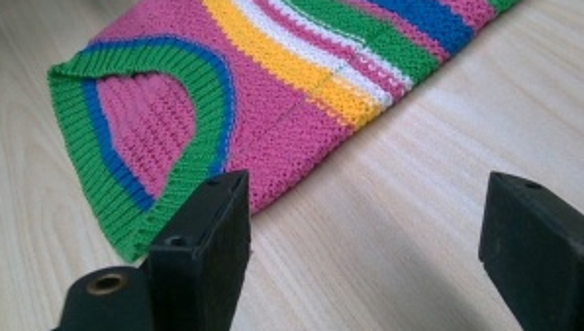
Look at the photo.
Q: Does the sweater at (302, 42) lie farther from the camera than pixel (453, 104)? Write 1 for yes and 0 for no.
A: 1
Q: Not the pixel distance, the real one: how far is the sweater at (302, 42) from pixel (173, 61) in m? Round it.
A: 0.07 m
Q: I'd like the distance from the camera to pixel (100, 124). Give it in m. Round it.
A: 0.22 m
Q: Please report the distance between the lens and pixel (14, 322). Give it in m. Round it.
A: 0.19 m
